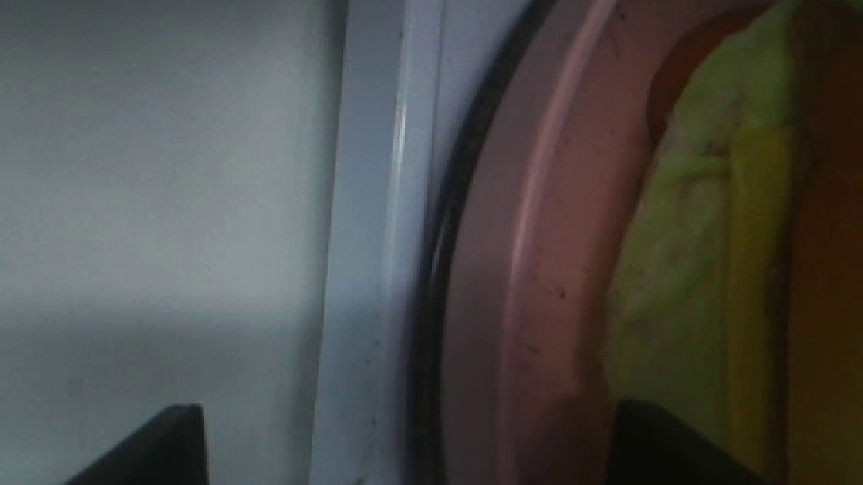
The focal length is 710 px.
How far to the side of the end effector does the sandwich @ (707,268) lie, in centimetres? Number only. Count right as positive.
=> 5.7
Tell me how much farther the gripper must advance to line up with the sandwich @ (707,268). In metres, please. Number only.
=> 0.023
